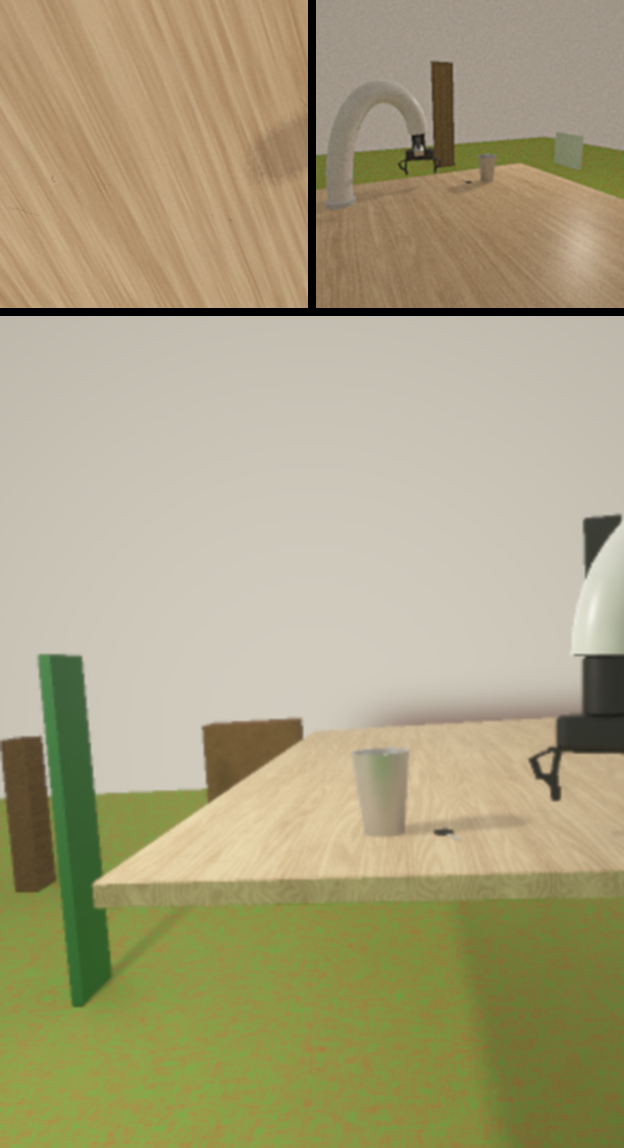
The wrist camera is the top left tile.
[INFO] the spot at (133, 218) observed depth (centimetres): 17.9
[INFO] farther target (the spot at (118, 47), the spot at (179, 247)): spot at (179, 247)
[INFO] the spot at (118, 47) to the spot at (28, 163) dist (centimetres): 4.7
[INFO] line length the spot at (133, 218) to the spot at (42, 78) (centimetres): 5.2
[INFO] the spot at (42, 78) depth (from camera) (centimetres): 16.2
